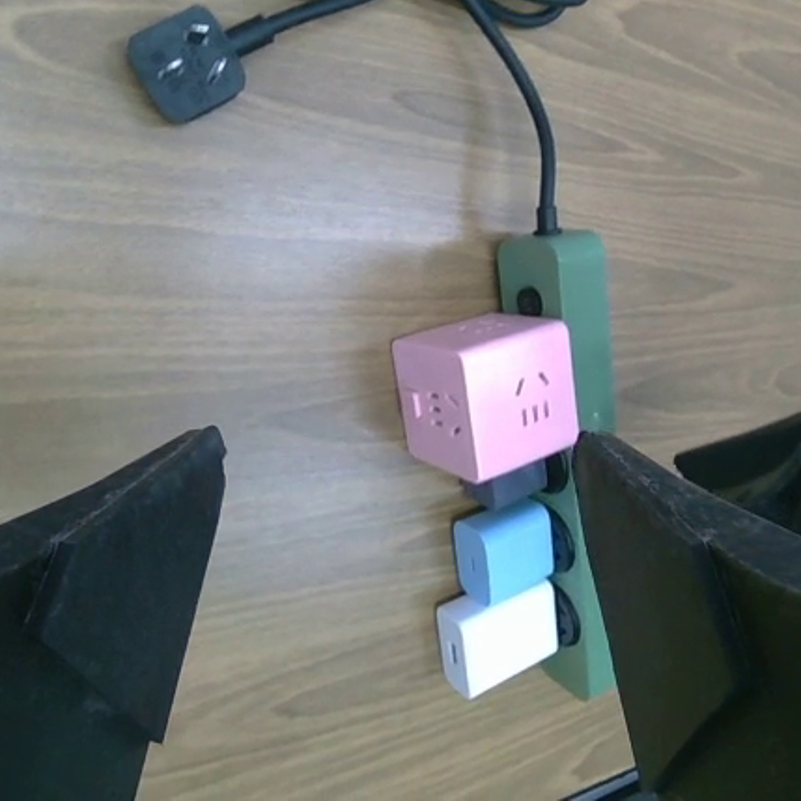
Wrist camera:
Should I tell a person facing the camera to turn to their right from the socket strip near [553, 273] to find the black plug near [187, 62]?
Yes.

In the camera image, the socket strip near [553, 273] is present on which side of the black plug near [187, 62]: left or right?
Right.

